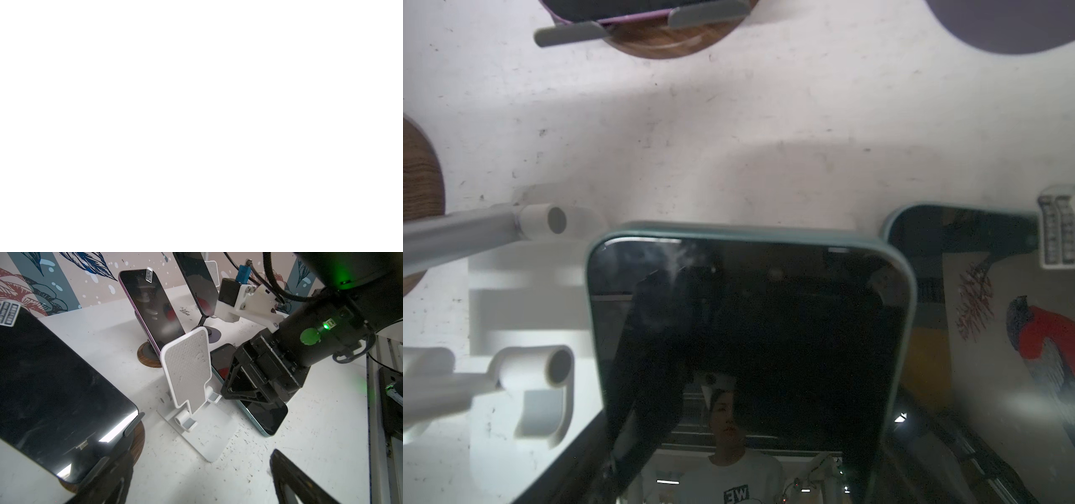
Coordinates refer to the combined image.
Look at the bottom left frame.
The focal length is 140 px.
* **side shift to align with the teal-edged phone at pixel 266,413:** right: 10 cm
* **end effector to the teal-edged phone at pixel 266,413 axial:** 10 cm
